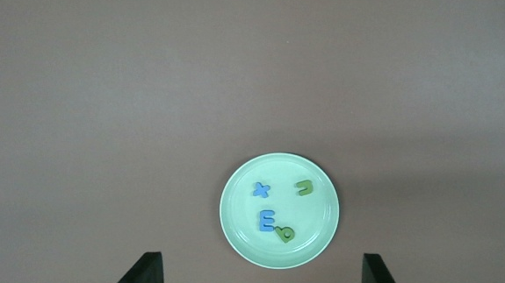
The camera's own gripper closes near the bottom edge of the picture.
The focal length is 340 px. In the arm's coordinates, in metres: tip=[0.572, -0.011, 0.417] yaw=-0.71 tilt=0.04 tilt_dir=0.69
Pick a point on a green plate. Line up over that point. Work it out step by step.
Green plate: pixel (279, 207)
Going straight down, the gripper lands at: (276, 168)
Gap right in the picture ~ 0.003 m
Gap up in the picture ~ -0.068 m
Picture right, in the arm's axes = (cos(yaw), sin(yaw)) = (cos(-0.71), sin(-0.71)) = (0.758, -0.652)
Picture up, in the arm's axes = (-sin(yaw), cos(yaw)) = (0.652, 0.758)
Move = gap right * picture right + gap up * picture up = 0.003 * (0.758, -0.652) + (-0.068) * (0.652, 0.758) = (-0.042, -0.054) m
New position = tip + move = (0.572, -0.011) + (-0.042, -0.054) = (0.530, -0.065) m
Distance to move = sqrt((-0.042)**2 + (-0.054)**2) = 0.068 m
Lined up before the move (within 0.02 m)? 0.068 >= 0.02, so no
